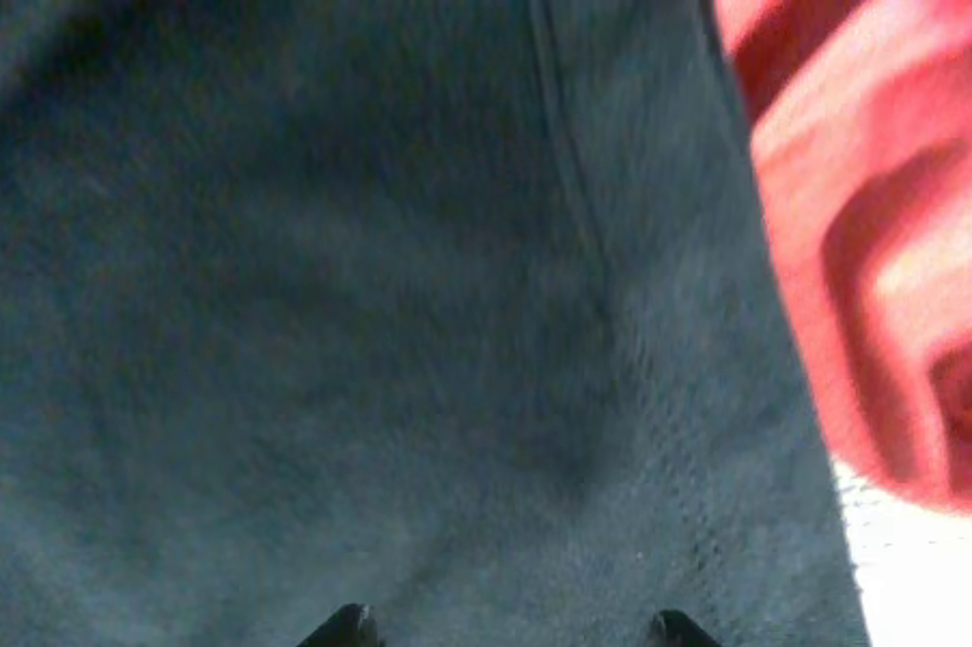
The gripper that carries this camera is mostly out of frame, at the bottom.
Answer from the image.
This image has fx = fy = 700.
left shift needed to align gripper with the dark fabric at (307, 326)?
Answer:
Yes
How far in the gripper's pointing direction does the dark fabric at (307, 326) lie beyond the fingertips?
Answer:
2.1 in
